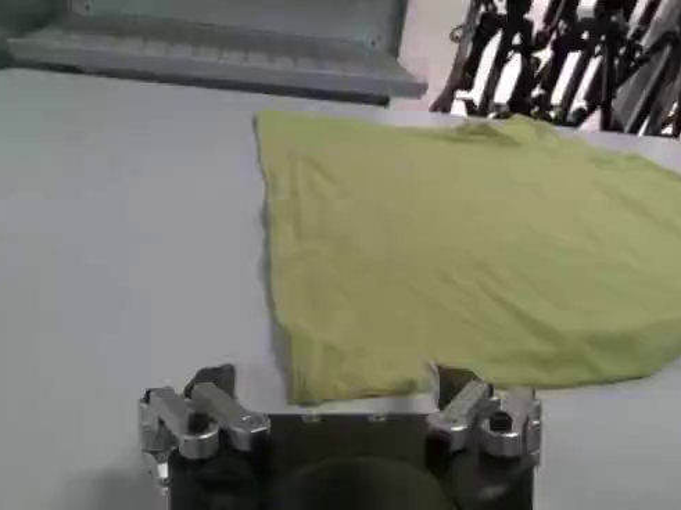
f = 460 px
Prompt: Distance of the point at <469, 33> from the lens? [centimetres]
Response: ~95.7 cm

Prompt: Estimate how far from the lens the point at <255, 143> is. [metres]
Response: ~0.469 m

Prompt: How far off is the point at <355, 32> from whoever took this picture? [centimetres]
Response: ~133.7 cm

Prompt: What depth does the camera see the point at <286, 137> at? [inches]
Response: ~19.4 in

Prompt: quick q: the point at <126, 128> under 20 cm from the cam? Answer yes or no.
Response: no

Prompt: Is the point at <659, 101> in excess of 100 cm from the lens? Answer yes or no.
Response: yes

